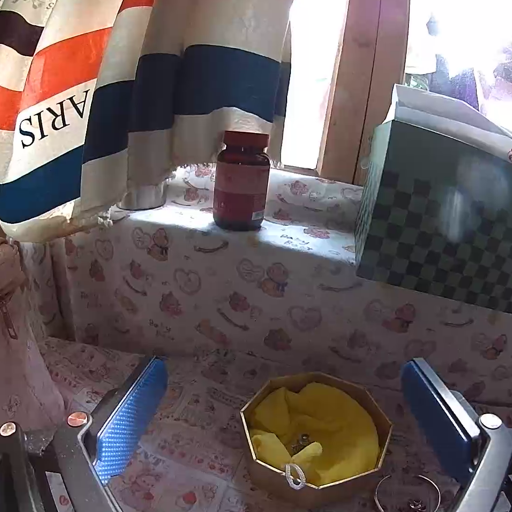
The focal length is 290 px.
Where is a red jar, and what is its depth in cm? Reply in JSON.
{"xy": [241, 181], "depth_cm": 27.2}
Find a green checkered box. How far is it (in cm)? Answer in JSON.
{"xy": [447, 240], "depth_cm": 20.7}
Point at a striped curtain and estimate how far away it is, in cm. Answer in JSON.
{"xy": [106, 81], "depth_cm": 16.7}
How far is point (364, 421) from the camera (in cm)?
22.5
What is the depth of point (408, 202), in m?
0.202
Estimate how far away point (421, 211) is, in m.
0.202
